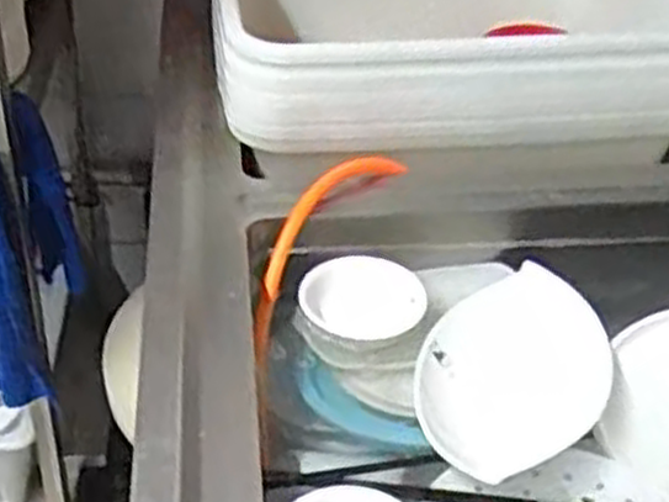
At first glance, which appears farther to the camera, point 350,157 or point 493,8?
point 493,8

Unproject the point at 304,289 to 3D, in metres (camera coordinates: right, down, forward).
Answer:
(-0.027, 0.035, 0.909)

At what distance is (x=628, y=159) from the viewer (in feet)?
3.435

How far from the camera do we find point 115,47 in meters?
1.553

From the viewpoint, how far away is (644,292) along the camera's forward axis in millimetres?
983

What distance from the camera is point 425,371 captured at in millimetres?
833

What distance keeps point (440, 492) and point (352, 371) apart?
0.468 ft

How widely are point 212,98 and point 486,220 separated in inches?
12.87

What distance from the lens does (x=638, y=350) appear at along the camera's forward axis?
33.27 inches

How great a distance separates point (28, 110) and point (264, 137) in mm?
294

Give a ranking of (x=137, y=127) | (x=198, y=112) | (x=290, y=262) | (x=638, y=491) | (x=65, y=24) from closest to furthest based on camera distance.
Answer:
(x=638, y=491) → (x=290, y=262) → (x=198, y=112) → (x=65, y=24) → (x=137, y=127)

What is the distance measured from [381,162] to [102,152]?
0.747 metres

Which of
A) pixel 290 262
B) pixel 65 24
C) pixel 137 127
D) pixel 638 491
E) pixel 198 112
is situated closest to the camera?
pixel 638 491

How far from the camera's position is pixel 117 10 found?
151.7cm

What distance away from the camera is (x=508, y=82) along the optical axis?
97.2cm

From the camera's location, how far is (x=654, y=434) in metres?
0.810

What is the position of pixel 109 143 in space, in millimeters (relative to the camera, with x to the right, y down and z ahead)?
(-364, -173, 1585)

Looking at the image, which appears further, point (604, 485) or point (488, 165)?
point (488, 165)

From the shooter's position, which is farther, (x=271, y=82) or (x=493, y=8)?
(x=493, y=8)

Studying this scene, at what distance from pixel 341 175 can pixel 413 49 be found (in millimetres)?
138

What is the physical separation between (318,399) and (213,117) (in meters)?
0.376

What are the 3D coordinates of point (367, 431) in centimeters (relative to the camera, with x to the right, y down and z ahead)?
(2.7, 14.7, 80.0)

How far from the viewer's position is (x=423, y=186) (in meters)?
0.978
